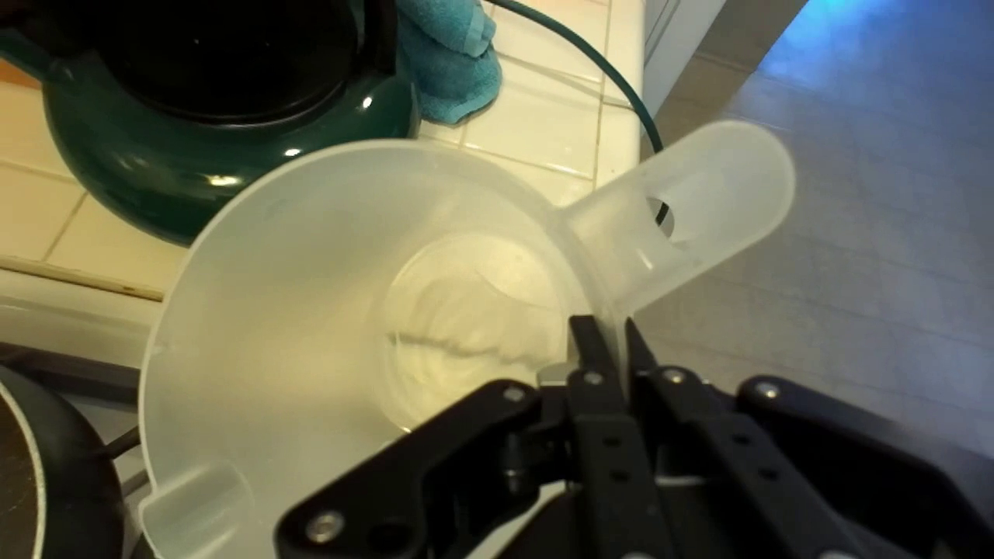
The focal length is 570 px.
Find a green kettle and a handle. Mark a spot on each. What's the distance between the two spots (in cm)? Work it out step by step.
Green kettle: pixel (198, 90), depth ≈ 30.1 cm
Handle: pixel (719, 175), depth ≈ 15.1 cm
Offset across the image ≈ 23.0 cm
Depth offset = 30.1 − 15.1 = 15.0 cm
Distance = √(offset across the image² + depth offset²) = √(23.0² + 15.0²) = 27.5 cm
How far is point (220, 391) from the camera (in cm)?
18.7
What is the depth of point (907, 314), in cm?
172.7
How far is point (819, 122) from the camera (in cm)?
208.9
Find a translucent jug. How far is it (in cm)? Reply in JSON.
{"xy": [388, 278], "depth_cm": 20.5}
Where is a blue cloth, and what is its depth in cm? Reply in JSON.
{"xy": [446, 28], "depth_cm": 40.4}
